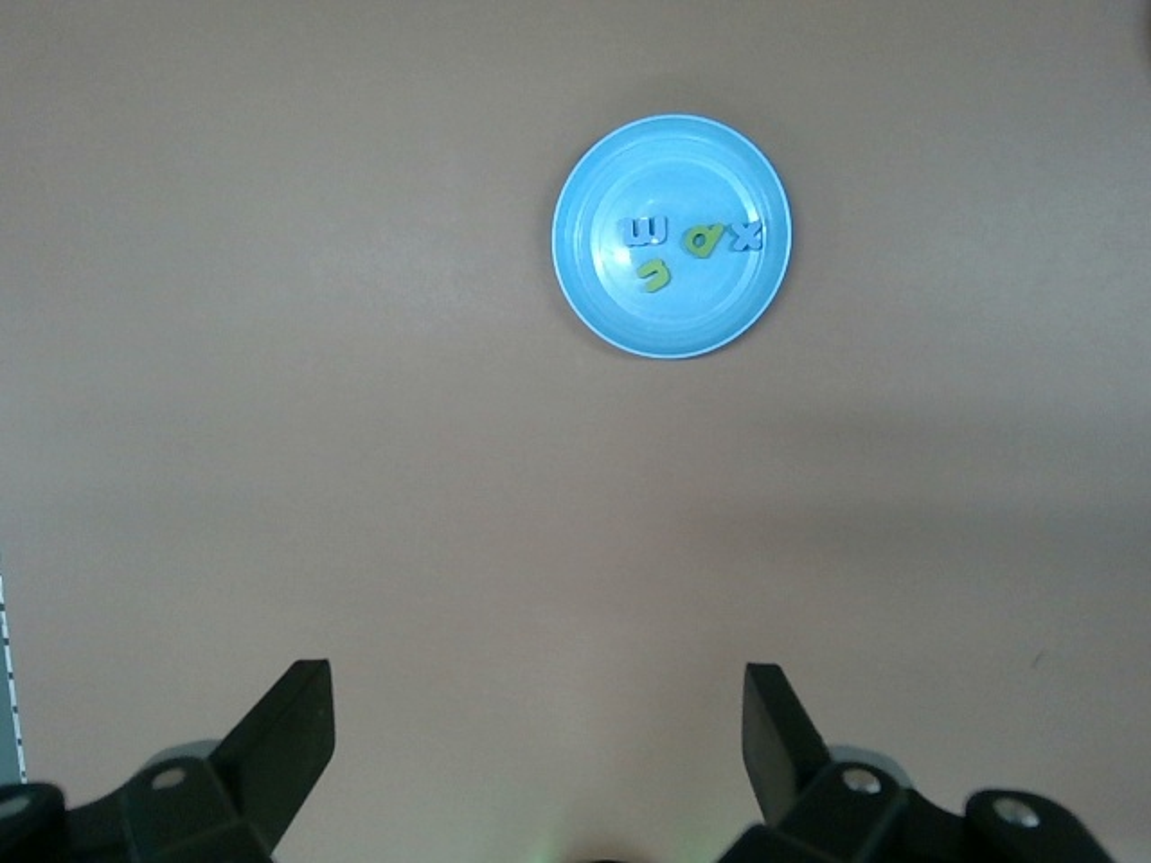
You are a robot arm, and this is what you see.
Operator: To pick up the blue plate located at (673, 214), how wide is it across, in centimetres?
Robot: 19.8 centimetres
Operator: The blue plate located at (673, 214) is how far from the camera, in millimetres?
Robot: 595 millimetres
